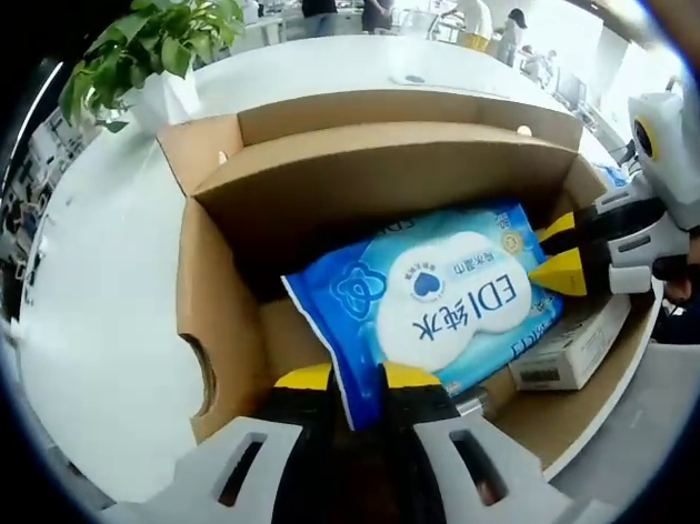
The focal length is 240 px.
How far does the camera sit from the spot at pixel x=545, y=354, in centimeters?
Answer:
That's 9.7 cm.
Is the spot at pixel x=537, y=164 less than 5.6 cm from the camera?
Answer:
no
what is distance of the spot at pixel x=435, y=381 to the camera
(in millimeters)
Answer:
Roughly 87 mm from the viewpoint.
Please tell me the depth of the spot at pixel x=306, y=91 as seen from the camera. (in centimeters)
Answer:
It's about 29.9 cm away.
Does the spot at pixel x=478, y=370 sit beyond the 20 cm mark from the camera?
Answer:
no
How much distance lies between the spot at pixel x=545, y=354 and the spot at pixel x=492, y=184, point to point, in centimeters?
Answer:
It's about 11.9 cm.
